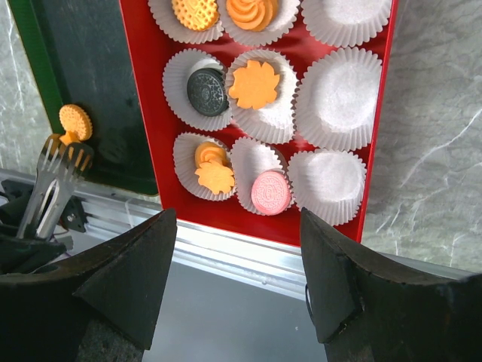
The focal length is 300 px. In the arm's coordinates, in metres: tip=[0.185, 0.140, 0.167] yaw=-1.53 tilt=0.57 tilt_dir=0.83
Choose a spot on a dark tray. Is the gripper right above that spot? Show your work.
Dark tray: at (72, 38)
Going straight down, the gripper lands at: (305, 135)
Gap right in the image ≈ -0.284 m
Gap up in the image ≈ 0.073 m
Image right, in the arm's axes = (cos(yaw), sin(yaw)) = (cos(-1.53), sin(-1.53)) = (0.041, -0.999)
Image up, in the arm's axes = (-sin(yaw), cos(yaw)) = (0.999, 0.041)
Move = gap right × image right + gap up × image up = -0.284 × (0.041, -0.999) + 0.073 × (0.999, 0.041) = (0.061, 0.287) m
New position = tip + move = (0.185, 0.140) + (0.061, 0.287) = (0.246, 0.427) m
Distance to move = √(0.061² + 0.287²) = 0.293 m
Lined up (within 0.02 m)? 0.293 ≥ 0.02, so no
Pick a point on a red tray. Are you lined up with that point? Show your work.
Red tray: at (151, 48)
Going straight down, the gripper lands at: (305, 135)
Gap right in the image ≈ -0.141 m
Gap up in the image ≈ 0.067 m
Image right, in the arm's axes = (cos(yaw), sin(yaw)) = (cos(-1.53), sin(-1.53)) = (0.041, -0.999)
Image up, in the arm's axes = (-sin(yaw), cos(yaw)) = (0.999, 0.041)
Move = gap right × image right + gap up × image up = -0.141 × (0.041, -0.999) + 0.067 × (0.999, 0.041) = (0.061, 0.144) m
New position = tip + move = (0.185, 0.140) + (0.061, 0.144) = (0.246, 0.284) m
Distance to move = √(0.061² + 0.144²) = 0.156 m
Lined up (within 0.02 m)? 0.156 ≥ 0.02, so no
